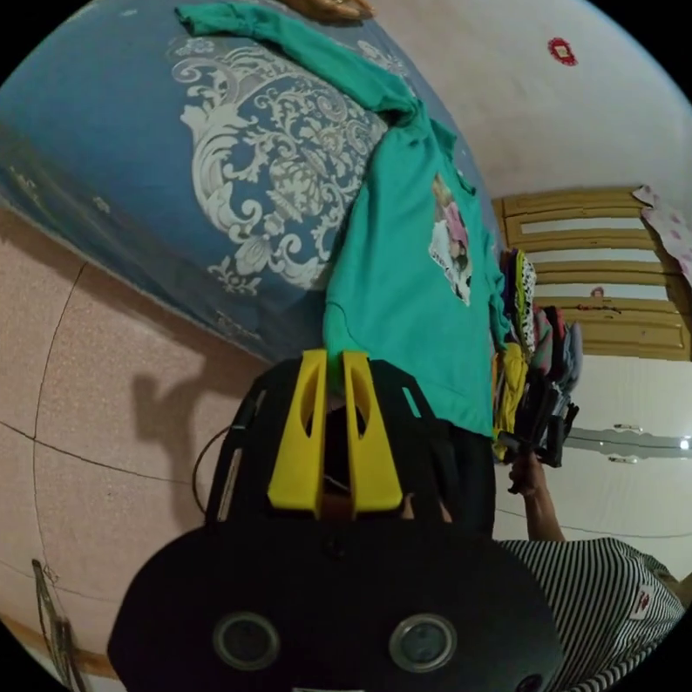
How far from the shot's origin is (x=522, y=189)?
2315mm

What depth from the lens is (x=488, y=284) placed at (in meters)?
0.888

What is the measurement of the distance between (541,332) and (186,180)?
1.887m

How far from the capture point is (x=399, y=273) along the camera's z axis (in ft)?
1.347

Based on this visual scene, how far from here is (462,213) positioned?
71.1 cm

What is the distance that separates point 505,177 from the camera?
7.441ft

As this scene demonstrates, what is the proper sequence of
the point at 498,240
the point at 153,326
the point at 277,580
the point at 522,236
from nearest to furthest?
the point at 277,580 < the point at 153,326 < the point at 498,240 < the point at 522,236

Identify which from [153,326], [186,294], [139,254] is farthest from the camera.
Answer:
[153,326]

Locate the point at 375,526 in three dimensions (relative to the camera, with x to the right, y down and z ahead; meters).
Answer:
(0.007, 0.043, 0.049)

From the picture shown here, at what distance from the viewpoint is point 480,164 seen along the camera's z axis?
225.0cm

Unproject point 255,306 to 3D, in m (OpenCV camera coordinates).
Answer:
(-0.120, -0.054, 0.314)

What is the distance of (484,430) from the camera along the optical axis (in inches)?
24.98

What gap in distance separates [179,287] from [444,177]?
754mm

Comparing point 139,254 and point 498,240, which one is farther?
point 498,240

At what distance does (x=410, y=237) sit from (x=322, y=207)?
0.220m

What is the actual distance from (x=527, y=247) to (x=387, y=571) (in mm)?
3267

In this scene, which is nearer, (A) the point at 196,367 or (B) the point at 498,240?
(A) the point at 196,367

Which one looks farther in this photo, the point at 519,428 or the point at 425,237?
the point at 519,428

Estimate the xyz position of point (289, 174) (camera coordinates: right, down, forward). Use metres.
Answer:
(-0.068, -0.215, 0.261)

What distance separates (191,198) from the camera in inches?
7.31

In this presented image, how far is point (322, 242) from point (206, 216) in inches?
5.62

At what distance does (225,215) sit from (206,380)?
0.758 meters

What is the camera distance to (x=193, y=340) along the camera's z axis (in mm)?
772
